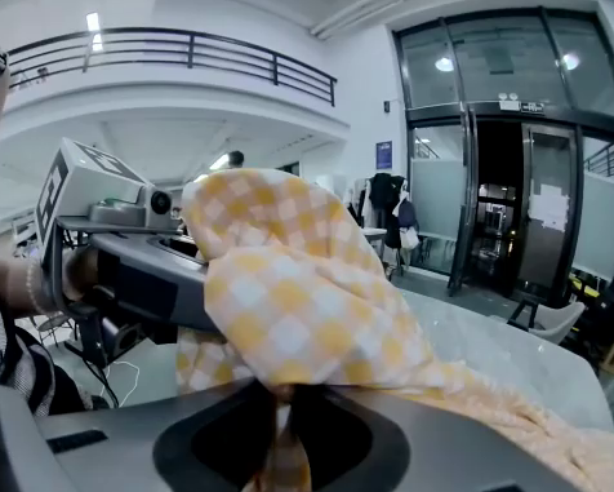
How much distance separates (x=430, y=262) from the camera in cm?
304.4

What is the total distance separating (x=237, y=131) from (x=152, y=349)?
348.3 centimetres

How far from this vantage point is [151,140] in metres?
2.671

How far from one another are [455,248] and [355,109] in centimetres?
277.9

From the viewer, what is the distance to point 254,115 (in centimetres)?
244.0

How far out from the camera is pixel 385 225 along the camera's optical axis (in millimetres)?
2830

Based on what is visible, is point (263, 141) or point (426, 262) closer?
point (426, 262)

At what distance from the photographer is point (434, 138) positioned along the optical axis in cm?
268.2

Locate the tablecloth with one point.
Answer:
(289, 322)

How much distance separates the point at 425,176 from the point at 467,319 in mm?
3023

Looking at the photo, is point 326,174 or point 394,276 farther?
point 326,174

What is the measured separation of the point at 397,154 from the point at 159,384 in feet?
12.758

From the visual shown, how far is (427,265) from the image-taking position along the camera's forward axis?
308.3cm

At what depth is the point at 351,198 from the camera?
10.764 feet

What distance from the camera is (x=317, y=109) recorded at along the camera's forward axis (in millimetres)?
2977

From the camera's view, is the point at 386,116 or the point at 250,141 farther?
the point at 250,141

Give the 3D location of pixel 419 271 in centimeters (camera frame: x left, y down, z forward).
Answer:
(-189.1, 37.7, 303.7)

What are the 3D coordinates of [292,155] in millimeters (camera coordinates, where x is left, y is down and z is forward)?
(322, -2143, 4515)
